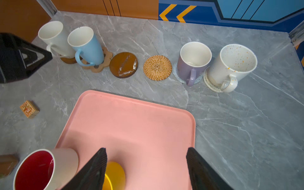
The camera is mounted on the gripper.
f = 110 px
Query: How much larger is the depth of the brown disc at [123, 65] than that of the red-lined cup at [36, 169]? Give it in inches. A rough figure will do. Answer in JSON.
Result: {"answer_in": 6}
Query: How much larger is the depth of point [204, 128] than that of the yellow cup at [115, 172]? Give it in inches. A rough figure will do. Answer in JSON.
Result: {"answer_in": 3}
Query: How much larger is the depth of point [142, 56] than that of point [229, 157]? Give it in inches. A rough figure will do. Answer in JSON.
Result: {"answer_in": 6}
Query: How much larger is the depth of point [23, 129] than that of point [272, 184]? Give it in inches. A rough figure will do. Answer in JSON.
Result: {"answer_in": 4}
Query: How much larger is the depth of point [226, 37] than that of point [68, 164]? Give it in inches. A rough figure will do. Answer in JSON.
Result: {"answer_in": 7}
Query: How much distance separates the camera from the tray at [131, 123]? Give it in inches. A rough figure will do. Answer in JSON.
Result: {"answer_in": 13}
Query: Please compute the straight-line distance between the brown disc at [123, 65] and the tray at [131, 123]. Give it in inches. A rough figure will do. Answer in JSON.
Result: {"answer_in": 8}
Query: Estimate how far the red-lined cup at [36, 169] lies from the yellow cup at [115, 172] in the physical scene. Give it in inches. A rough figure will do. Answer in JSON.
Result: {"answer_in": 8}
